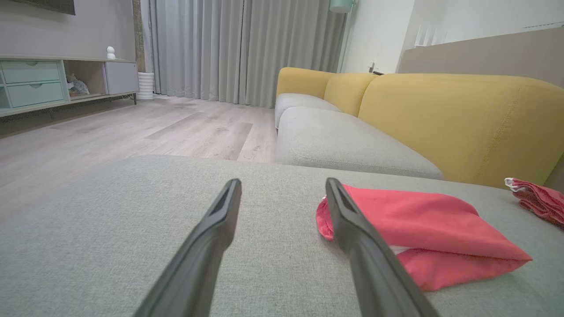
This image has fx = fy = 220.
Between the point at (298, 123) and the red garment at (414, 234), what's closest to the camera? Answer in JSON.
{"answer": "red garment at (414, 234)"}
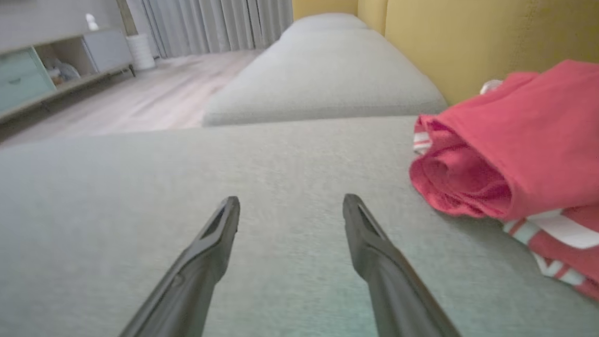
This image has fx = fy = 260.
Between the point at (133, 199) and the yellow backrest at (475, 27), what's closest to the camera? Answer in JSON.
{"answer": "point at (133, 199)"}
